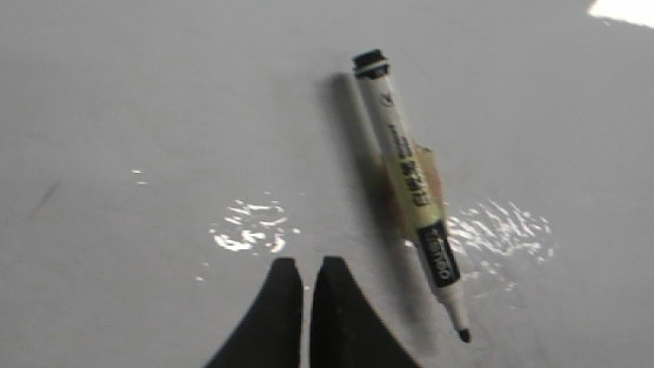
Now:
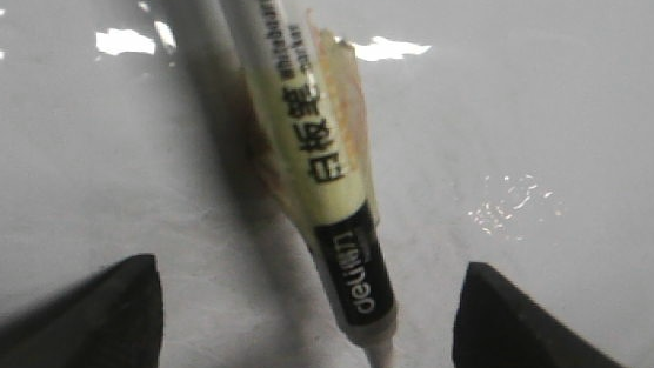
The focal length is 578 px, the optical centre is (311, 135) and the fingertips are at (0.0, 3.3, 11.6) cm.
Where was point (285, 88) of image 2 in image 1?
[401, 162]
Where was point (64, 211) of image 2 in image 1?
[307, 221]
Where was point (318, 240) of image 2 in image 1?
[418, 236]
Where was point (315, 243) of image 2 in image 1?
[417, 239]
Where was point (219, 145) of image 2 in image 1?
[370, 199]
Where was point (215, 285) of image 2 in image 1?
[369, 272]
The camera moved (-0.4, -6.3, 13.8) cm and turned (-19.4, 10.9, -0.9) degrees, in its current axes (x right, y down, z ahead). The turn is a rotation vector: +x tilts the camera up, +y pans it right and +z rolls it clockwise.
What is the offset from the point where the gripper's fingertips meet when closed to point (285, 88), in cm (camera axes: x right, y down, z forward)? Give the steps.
In image 1: (401, 162)
Lens distortion: small
Corrected for the turn = (401, 162) rotated by (19.4, -10.9, 0.9) degrees = (292, -38)
Shift in y = -38 - 88 = -126 px
Pixels from centre = -38 - 135 = -173 px
Depth = (focal length · move down - pixels from centre · move ahead) / shift = (578 · (-6.3) - (-173) · 13.8) / (-126) = (-3641.4 - (-2387.4)) / (-126) = -1254 / (-126) = 10.0 cm
Right of the camera = (x - centre x) · depth / focal length = (285 - 311) · 10.0 / 578 = -0.4 cm
Down from the camera = (y - centre y) · depth / focal length = (88 - 135) · 10.0 / 578 = -0.8 cm
From the fingertips = (right, down, depth) - fingertips = (-0.4, -0.8, 10.0) - (0.0, 3.3, 11.6) = (-0.4, -4.1, -1.6) cm
Would the fingertips close on that exact spot? no
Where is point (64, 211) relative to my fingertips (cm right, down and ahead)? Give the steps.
In image 1: (307, 221)
Lens distortion: small
Corrected for the turn = (307, 221) rotated by (19.4, -10.9, 0.9) degrees = (194, 21)
Shift in y = 21 - 211 = -190 px
Pixels from centre = 21 - 135 = -114 px
Depth = (focal length · move down - pixels from centre · move ahead) / shift = (578 · (-6.3) - (-114) · 13.8) / (-190) = (-3641.4 - (-1573.2)) / (-190) = -2068.2 / (-190) = 10.9 cm
Right of the camera = (x - centre x) · depth / focal length = (64 - 311) · 10.9 / 578 = -4.7 cm
Down from the camera = (y - centre y) · depth / focal length = (211 - 135) · 10.9 / 578 = 1.4 cm
From the fingertips = (right, down, depth) - fingertips = (-4.7, 1.4, 10.9) - (0.0, 3.3, 11.6) = (-4.7, -1.9, -0.7) cm
Would the fingertips close on that exact spot? no
